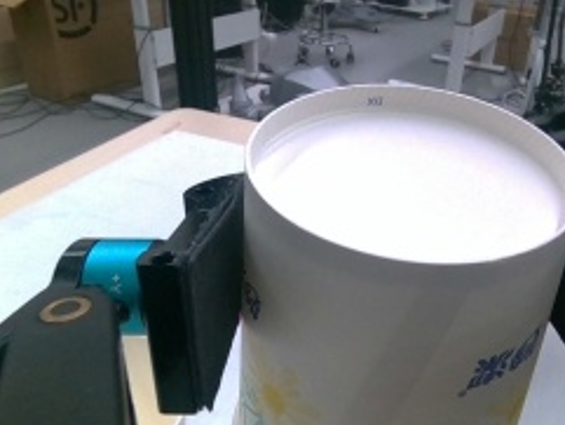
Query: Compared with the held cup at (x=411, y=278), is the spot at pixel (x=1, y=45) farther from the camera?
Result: Yep
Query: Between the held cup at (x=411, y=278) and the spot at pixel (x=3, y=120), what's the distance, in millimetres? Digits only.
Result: 2603
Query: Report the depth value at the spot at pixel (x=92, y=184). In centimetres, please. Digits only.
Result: 52.8
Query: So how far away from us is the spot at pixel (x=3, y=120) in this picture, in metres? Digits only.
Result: 2.339
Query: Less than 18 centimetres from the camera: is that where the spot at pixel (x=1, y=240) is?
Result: Nope
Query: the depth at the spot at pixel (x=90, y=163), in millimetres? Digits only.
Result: 585
